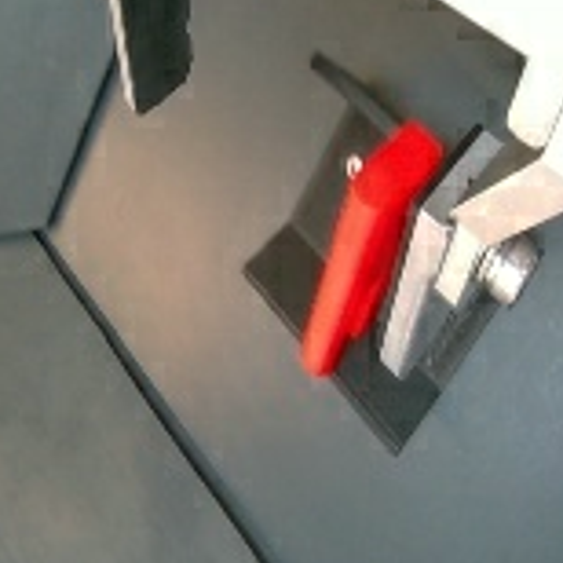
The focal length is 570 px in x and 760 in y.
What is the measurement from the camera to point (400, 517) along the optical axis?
13.64 inches

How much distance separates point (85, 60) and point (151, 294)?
0.452 ft

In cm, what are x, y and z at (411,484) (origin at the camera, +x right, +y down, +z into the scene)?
(7.7, 9.1, 34.3)

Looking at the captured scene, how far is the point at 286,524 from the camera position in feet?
1.248

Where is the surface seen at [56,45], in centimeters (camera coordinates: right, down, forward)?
(-16.3, -12.8, 40.5)

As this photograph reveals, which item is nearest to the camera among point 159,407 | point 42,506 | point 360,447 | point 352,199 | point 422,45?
point 352,199

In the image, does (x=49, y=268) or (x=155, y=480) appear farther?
(x=49, y=268)

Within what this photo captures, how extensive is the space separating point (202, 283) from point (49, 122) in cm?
15.4

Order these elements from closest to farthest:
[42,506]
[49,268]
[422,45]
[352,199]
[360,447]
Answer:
[352,199]
[422,45]
[360,447]
[42,506]
[49,268]

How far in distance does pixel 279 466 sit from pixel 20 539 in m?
0.180

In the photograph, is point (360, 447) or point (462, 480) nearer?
point (462, 480)

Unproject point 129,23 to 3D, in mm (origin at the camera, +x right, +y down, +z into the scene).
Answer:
(-40, -52, 151)

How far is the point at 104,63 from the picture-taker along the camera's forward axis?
41.6cm

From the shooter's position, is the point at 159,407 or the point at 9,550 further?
the point at 159,407

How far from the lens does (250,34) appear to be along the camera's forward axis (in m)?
0.373

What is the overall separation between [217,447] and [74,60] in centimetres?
23.6

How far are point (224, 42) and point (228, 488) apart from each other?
0.230 metres

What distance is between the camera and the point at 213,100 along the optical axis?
388mm

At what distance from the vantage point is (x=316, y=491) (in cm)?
37.0

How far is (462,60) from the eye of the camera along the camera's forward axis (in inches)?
12.55

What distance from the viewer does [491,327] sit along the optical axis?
0.319m

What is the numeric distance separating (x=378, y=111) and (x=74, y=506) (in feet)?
0.917

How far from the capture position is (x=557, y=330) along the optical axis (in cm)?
30.6
